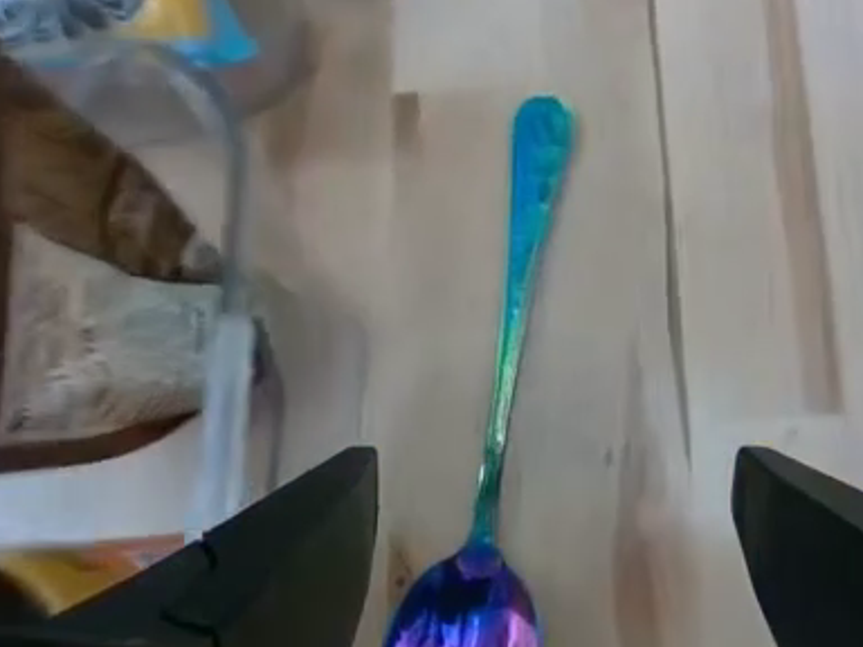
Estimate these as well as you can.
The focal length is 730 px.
From the viewpoint of this photo, the iridescent purple-and-teal spoon located at (495,454) is 0.212 m away.
The side offset from the fingertips to the iridescent purple-and-teal spoon located at (495,454) works out to 0.011 m left.
